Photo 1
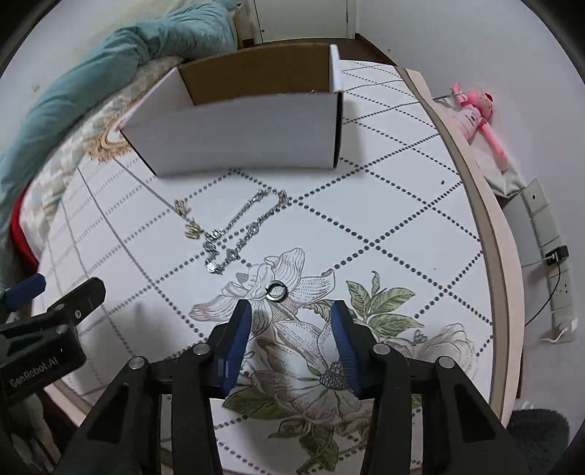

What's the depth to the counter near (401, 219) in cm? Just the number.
15.0
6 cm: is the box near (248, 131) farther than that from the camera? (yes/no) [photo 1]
Yes.
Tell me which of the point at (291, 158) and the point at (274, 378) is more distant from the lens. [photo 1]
point at (291, 158)
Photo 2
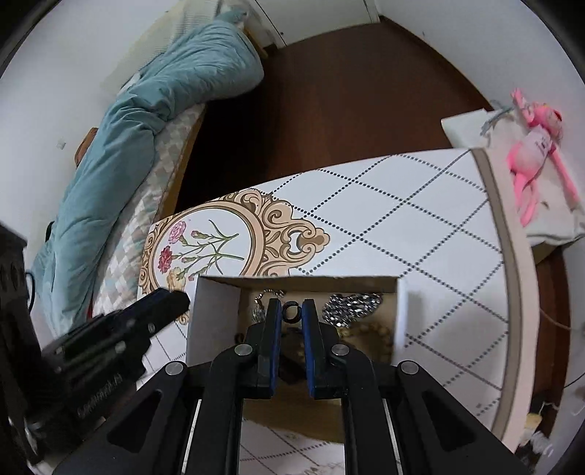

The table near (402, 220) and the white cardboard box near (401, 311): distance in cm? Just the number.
11.4
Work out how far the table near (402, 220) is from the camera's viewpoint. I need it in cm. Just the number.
20.3
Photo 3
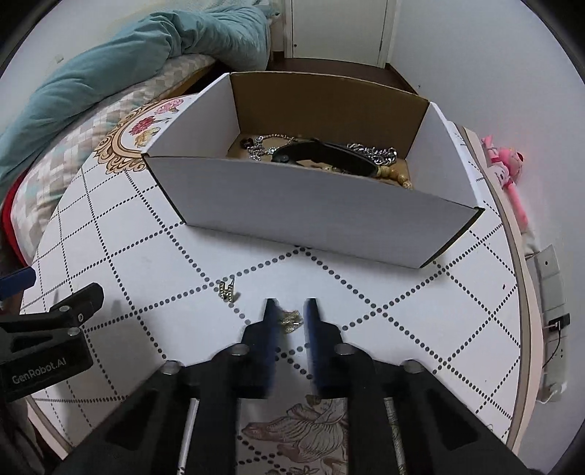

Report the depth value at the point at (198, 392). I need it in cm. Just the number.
6.3
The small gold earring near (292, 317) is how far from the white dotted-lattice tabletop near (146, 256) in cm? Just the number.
11.6
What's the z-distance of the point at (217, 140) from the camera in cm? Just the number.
16.6
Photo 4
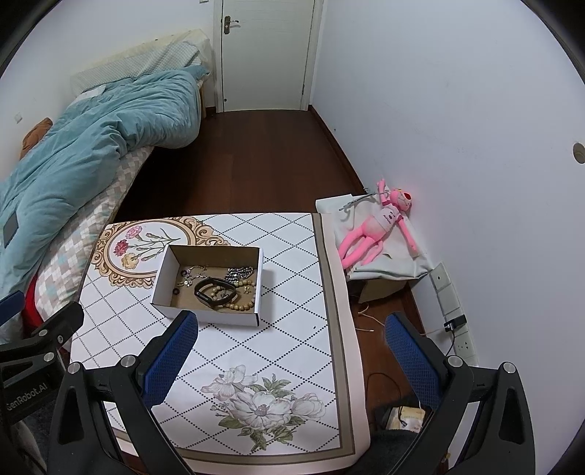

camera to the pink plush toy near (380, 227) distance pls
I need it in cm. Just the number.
80.3
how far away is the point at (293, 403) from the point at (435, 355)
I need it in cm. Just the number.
31.4
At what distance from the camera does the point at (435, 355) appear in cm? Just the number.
6.8
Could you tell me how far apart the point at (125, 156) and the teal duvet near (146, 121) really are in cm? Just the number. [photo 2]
13.6
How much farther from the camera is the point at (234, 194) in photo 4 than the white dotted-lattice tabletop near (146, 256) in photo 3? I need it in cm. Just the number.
104.7
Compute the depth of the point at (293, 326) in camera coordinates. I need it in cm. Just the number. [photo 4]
38.0
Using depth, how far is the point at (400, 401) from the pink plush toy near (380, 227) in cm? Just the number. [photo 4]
69.6
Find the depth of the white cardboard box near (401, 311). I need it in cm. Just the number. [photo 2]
12.1
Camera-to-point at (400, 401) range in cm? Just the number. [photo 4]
64.9
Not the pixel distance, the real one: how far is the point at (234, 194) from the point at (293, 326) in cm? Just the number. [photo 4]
97.3
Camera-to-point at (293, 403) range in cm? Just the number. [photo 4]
30.0
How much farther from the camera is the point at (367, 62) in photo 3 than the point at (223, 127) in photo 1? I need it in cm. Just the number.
131.4
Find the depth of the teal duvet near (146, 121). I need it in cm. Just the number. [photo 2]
43.7
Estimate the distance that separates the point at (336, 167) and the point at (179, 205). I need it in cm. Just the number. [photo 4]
101.2
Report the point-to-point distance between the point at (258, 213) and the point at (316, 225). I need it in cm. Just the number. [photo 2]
8.3
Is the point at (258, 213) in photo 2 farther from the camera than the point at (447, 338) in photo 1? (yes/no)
Yes.
